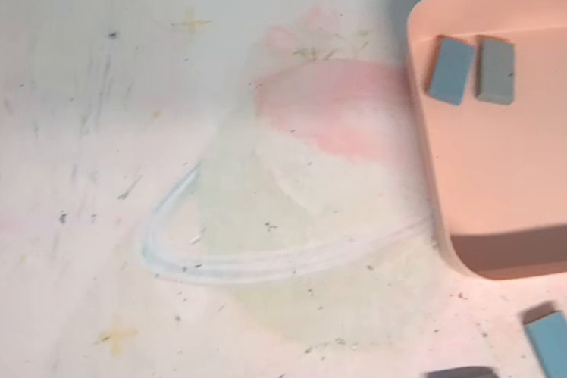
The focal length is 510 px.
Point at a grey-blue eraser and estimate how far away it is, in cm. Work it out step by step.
Pixel: (455, 54)
Opposite edges: (443, 101), (458, 40)
Apparent size = sqrt((458 - 443)^2 + (101 - 40)^2) = 63 px
Physical size ≈ 4.8 cm
Distance from the camera = focal length * physical size / apparent size = 510 * 4.8 / 63 = 38.9 cm
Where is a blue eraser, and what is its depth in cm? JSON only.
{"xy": [556, 348], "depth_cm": 32.1}
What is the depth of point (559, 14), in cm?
39.0
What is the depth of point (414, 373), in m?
0.320
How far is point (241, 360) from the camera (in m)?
0.320
